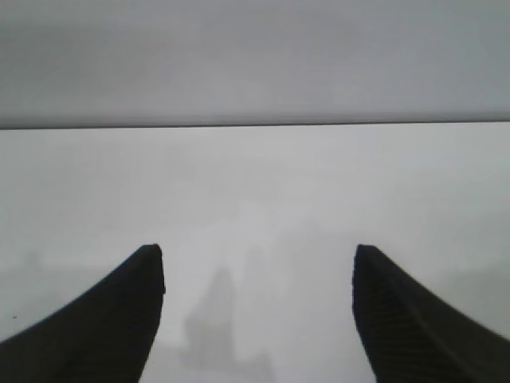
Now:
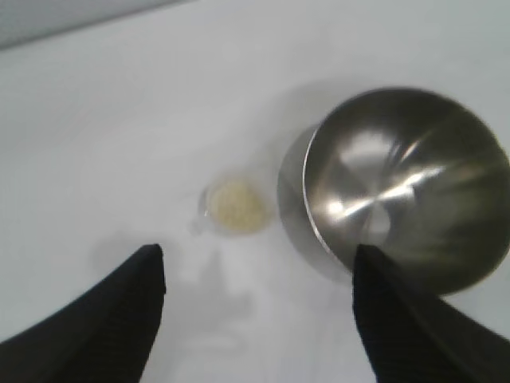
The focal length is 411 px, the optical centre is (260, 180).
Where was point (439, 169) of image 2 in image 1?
out of view
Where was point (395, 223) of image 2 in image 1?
out of view
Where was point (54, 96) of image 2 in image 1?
out of view
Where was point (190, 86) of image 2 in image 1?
[213, 273]
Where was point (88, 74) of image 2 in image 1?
[38, 209]
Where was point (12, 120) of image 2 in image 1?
out of view
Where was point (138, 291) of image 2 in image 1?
on the gripper
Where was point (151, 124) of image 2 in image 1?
hidden
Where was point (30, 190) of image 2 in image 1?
out of view
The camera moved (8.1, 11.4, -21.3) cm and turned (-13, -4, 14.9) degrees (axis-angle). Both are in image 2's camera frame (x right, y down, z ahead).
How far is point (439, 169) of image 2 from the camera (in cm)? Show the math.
Same point in image 1: out of view, so can't triangulate
Depth by eye: about 46.9 cm
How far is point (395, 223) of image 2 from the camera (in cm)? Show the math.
Same point in image 1: out of view, so can't triangulate
Depth by eye: about 48.3 cm
